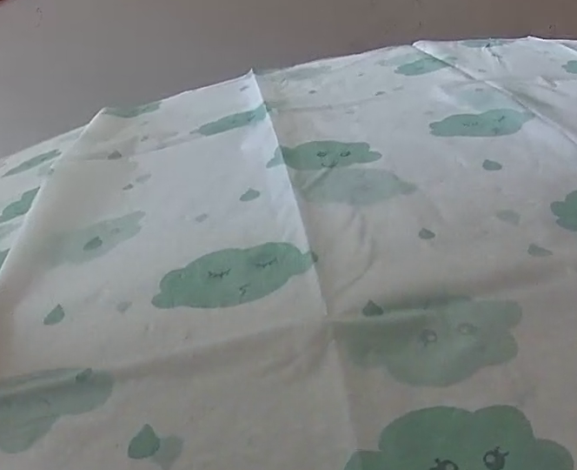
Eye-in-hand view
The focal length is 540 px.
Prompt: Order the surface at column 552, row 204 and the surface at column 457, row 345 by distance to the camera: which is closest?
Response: The surface at column 457, row 345

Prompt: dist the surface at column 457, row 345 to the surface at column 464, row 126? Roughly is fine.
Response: 20 centimeters

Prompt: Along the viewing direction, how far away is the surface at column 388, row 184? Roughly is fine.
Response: 28 centimeters

